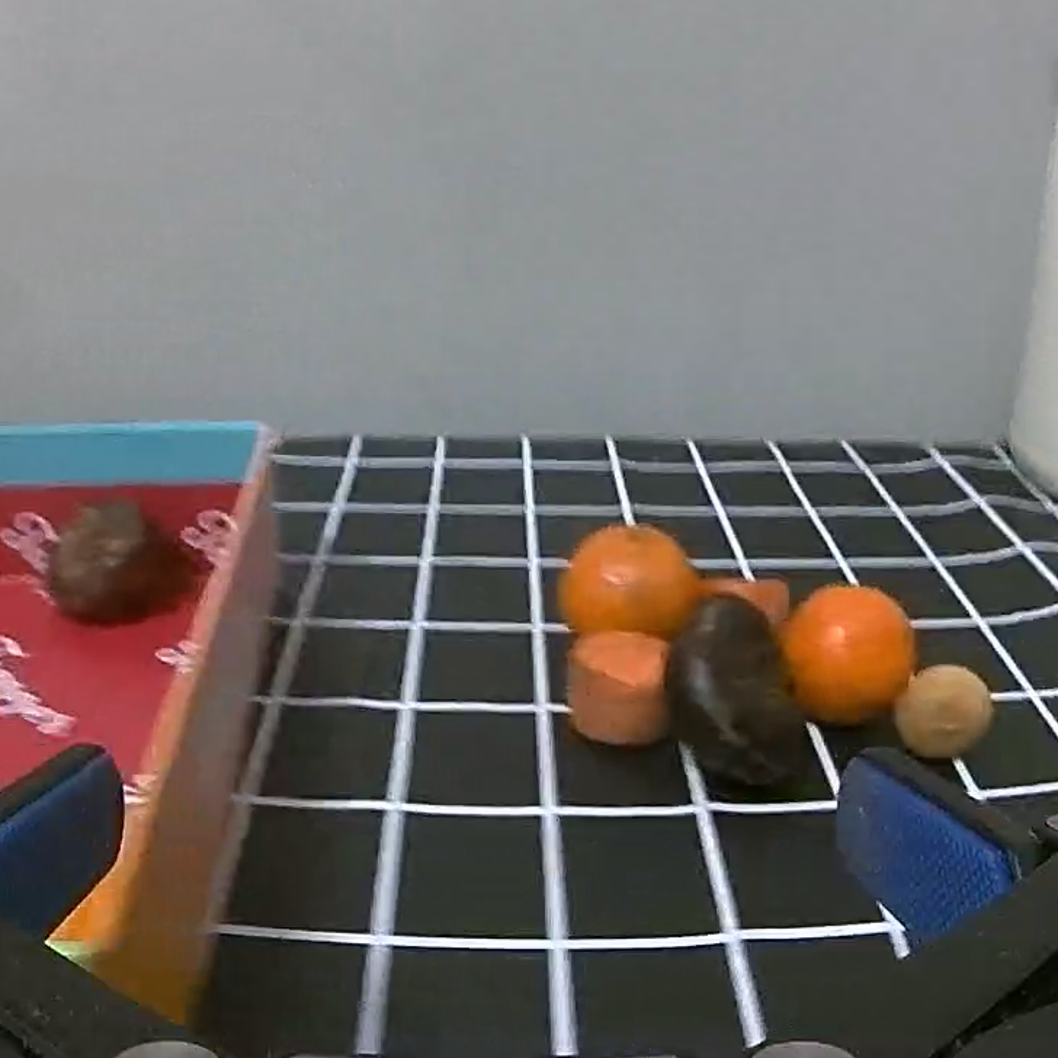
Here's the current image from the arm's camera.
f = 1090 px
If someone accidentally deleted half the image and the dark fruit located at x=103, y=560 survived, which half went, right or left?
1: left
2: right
2: right
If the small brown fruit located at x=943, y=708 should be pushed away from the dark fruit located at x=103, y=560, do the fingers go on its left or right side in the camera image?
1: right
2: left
2: left
